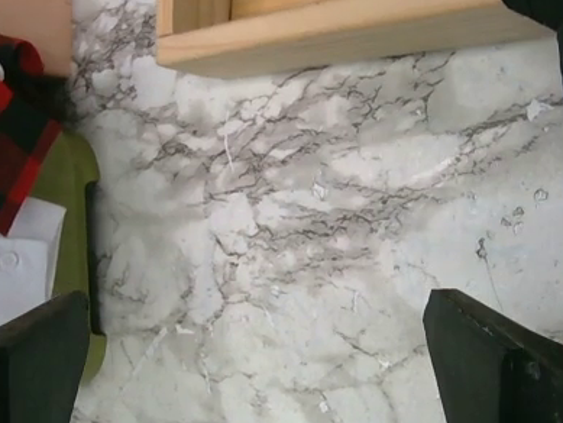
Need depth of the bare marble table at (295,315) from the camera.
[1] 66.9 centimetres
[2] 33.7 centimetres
[2]
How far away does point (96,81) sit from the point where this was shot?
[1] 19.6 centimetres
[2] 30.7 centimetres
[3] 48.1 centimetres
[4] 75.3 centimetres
[3]
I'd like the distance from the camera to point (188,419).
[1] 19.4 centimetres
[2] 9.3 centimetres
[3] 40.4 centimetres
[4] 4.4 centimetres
[3]
